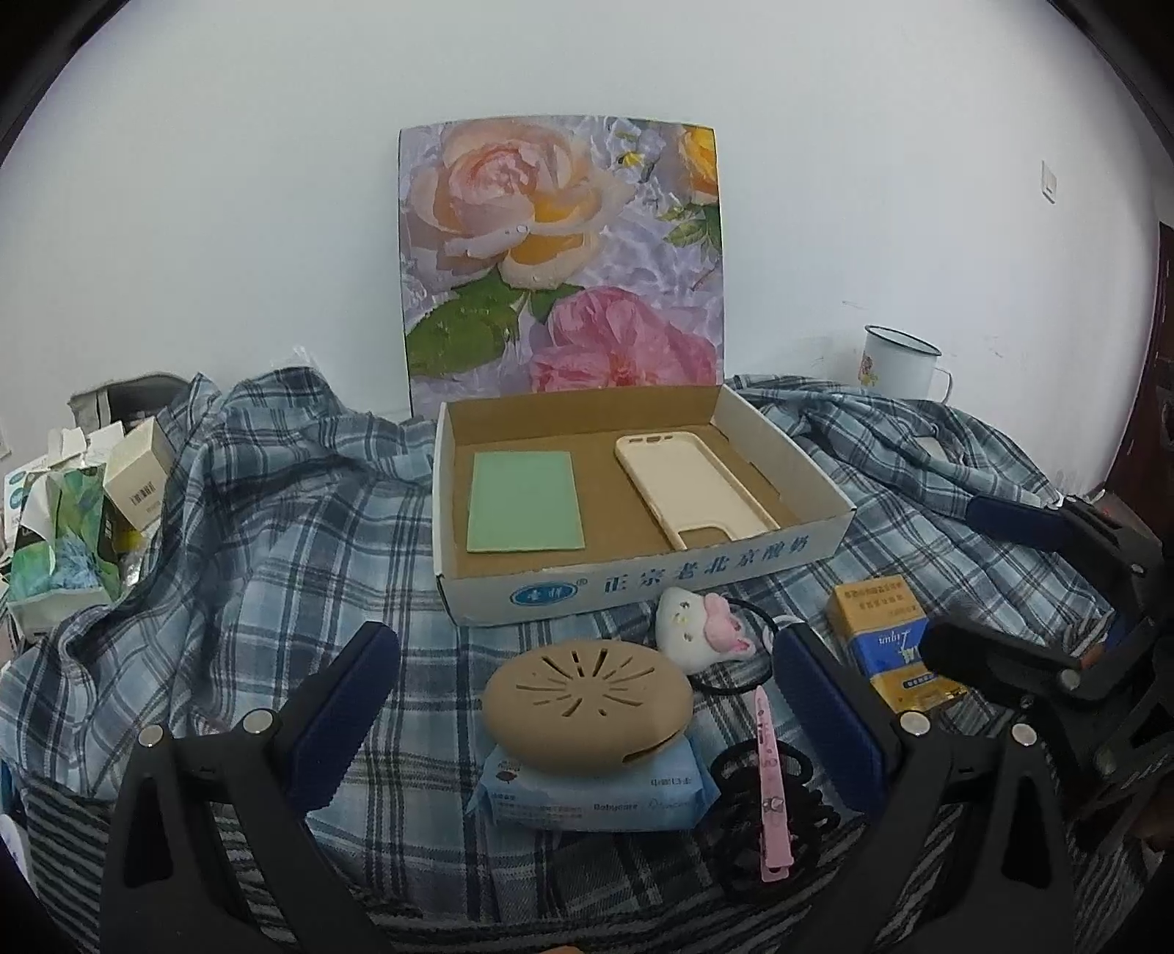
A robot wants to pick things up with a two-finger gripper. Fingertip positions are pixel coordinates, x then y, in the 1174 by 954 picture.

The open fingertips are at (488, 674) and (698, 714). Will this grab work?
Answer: Yes

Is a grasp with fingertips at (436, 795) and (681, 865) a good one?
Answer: No

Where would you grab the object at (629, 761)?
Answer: [[473, 734], [702, 722]]

